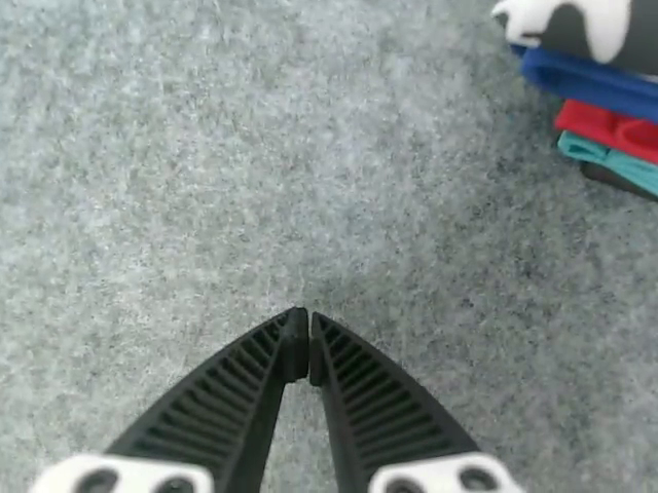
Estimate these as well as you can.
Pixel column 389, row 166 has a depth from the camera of 14.2 cm.
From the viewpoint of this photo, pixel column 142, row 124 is 14.7 cm away.
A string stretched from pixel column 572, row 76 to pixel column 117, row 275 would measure 13.3 cm.
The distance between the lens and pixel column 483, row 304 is 13.7 cm.
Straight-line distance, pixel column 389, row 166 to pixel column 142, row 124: 7.9 cm.
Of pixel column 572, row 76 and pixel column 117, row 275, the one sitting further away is pixel column 117, row 275.
